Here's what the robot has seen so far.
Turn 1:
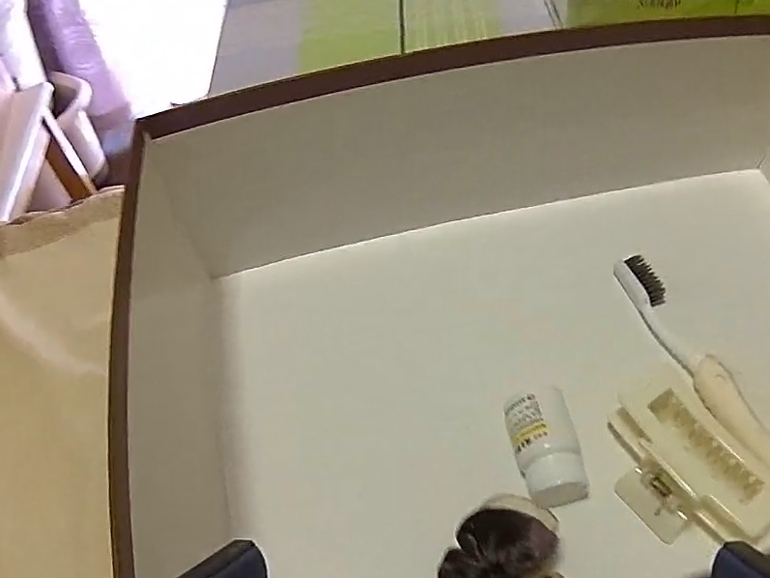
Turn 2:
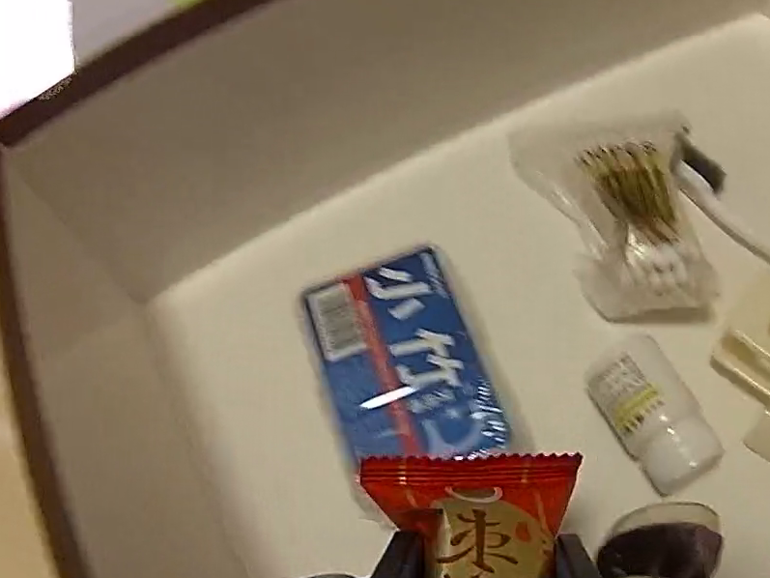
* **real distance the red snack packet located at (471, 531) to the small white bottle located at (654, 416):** 10.6 centimeters
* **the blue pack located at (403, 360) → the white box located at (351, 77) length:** 10.4 centimeters
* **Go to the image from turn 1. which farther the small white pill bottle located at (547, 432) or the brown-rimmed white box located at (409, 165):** The brown-rimmed white box
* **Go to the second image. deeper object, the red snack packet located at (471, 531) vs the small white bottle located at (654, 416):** The small white bottle
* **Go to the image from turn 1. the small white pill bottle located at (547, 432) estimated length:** 5.0 centimeters
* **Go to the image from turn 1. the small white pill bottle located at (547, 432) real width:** 2.7 centimeters
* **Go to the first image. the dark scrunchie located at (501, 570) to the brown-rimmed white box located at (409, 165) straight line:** 20.2 centimeters
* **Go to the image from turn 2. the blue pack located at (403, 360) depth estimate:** 22.4 centimeters
